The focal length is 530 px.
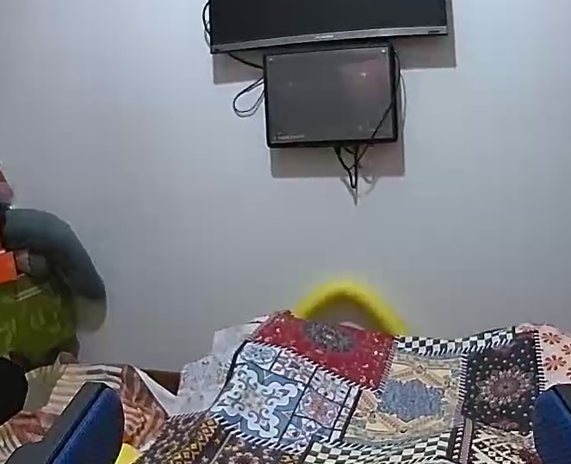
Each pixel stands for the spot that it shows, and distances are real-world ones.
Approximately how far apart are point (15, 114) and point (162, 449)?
1.675 meters

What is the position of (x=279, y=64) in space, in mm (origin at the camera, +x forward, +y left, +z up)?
(1538, 22, 501)

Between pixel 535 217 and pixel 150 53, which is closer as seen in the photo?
pixel 535 217

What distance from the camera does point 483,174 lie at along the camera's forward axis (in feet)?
4.940

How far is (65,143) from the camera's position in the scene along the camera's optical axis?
6.104ft

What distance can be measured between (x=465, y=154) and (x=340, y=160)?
0.380 meters

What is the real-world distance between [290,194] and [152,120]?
54.4 centimetres

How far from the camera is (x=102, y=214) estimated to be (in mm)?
1865

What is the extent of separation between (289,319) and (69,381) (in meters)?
0.623

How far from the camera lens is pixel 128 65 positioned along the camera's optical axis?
174.4 centimetres

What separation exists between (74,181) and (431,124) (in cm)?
127.7

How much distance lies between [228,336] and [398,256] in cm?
79.9

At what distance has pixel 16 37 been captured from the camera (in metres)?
1.854

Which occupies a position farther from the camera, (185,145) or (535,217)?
(185,145)

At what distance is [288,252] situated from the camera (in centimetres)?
171.1

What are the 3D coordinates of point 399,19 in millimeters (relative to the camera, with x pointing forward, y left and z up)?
(1424, -319, 615)

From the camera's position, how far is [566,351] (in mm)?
831

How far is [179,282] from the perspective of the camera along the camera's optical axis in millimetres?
1833

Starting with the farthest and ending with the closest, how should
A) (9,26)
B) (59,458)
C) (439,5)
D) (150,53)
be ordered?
(9,26)
(150,53)
(439,5)
(59,458)

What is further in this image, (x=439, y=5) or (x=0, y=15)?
(x=0, y=15)

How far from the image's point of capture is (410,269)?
1.619 m

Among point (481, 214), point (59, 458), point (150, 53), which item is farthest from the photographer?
point (150, 53)

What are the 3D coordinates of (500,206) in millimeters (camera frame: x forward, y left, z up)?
(1509, -645, 81)
